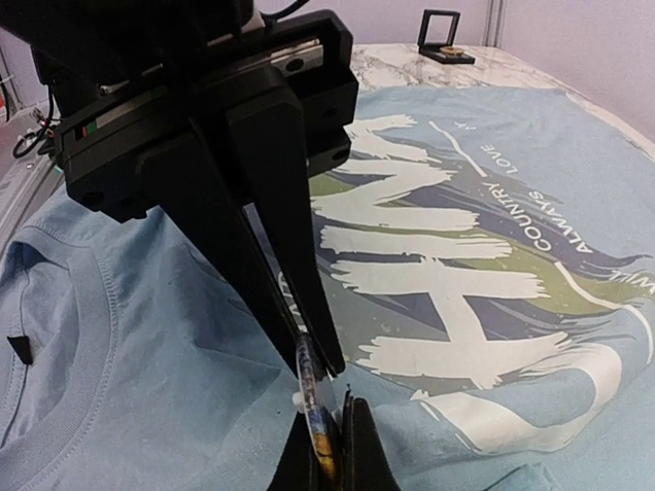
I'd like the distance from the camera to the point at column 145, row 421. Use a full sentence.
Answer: Judging by eye, the point at column 145, row 421 is 12.5 centimeters from the camera.
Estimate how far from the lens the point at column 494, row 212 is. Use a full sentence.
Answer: The point at column 494, row 212 sits 21.9 centimeters from the camera.
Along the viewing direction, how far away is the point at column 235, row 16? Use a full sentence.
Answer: Along the camera's viewing axis, the point at column 235, row 16 is 5.0 centimeters out.
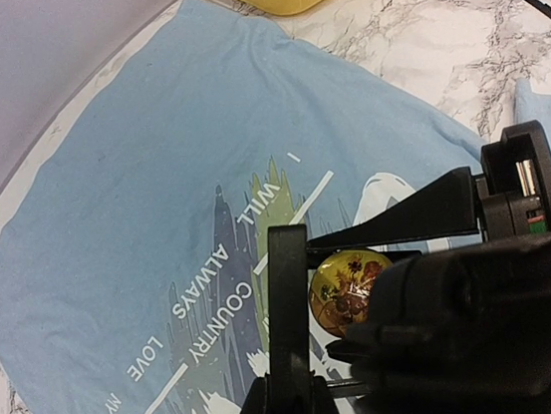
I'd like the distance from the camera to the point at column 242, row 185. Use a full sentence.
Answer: Judging by eye, the point at column 242, row 185 is 26.8 centimeters from the camera.
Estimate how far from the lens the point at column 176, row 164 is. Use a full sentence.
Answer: The point at column 176, row 164 sits 28.6 centimeters from the camera.
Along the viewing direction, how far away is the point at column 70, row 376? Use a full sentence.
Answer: Along the camera's viewing axis, the point at column 70, row 376 is 24.5 centimeters out.
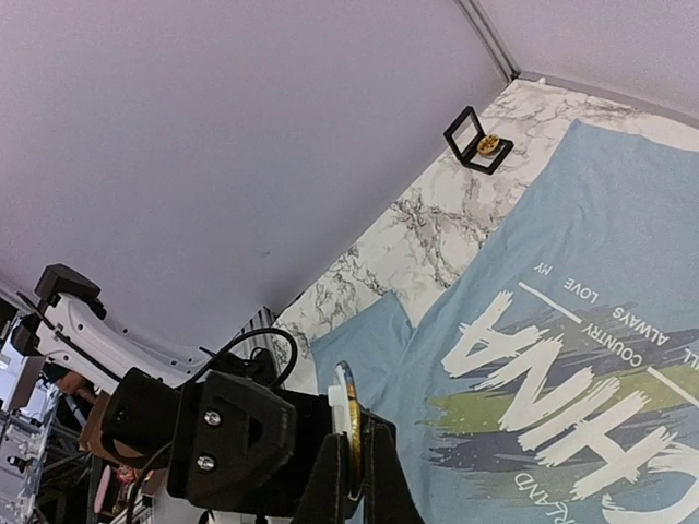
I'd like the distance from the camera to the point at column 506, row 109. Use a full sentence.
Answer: Judging by eye, the point at column 506, row 109 is 59.9 centimeters from the camera.
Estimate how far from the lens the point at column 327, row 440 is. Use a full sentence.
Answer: The point at column 327, row 440 sits 8.6 centimeters from the camera.
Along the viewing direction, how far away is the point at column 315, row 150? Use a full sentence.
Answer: Along the camera's viewing axis, the point at column 315, row 150 is 65.8 centimeters out.
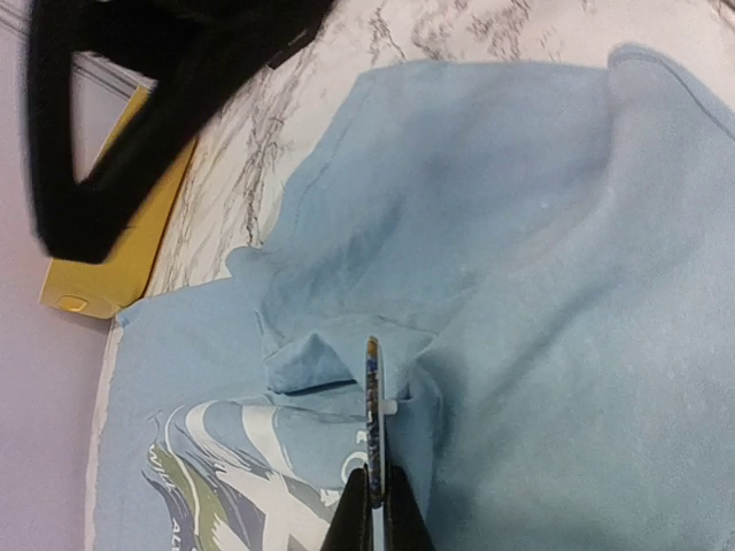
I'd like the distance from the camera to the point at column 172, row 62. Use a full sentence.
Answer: Judging by eye, the point at column 172, row 62 is 6.9 centimeters from the camera.
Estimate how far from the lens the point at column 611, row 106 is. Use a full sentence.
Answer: The point at column 611, row 106 sits 12.1 centimeters from the camera.
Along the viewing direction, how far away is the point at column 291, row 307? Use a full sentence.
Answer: Along the camera's viewing axis, the point at column 291, row 307 is 19.5 centimeters out.
